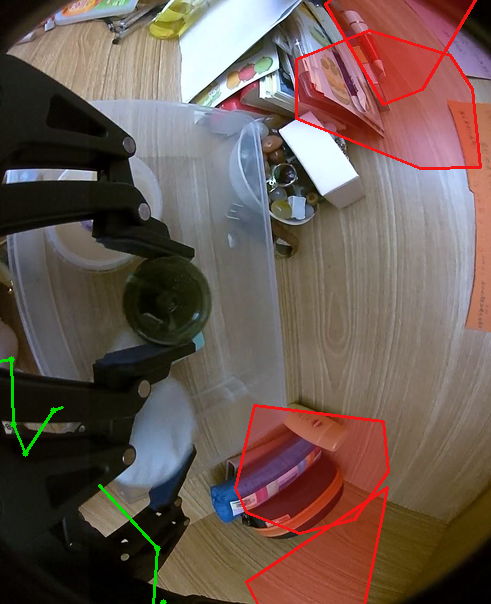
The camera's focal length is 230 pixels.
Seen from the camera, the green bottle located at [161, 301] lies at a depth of 3.5 inches.
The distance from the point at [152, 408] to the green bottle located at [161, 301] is 2.8 inches.
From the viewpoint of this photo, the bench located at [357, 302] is 9.0 inches away.
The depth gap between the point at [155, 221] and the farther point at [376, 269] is 4.5 inches.
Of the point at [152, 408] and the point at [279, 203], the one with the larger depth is the point at [279, 203].
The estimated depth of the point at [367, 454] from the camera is 10.0 inches.
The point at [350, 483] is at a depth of 11.1 inches.
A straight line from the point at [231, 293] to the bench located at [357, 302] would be 5.3 inches long.
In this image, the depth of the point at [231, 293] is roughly 8.3 inches.
